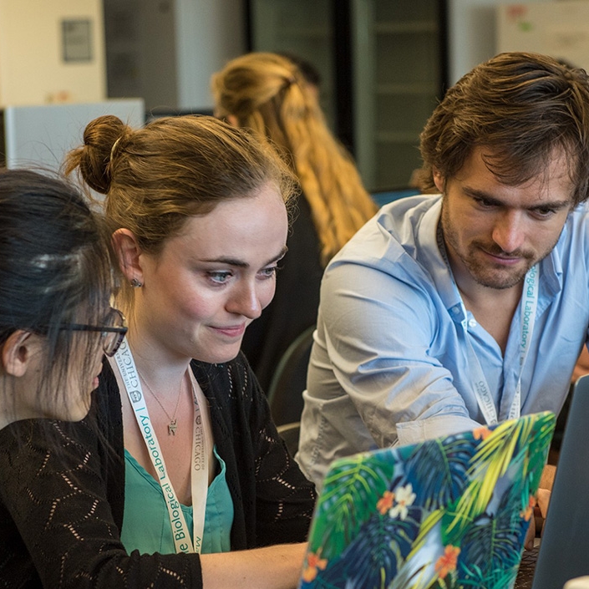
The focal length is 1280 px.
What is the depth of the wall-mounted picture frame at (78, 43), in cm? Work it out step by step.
Opposite edges: (76, 17), (76, 63)
Physical size ≈ 23.0 cm
Size in pixels = 63 − 17 = 46 px
Depth = focal length × physical size / size in pixels = 1280 × 23.0 / 46 = 640.0 cm
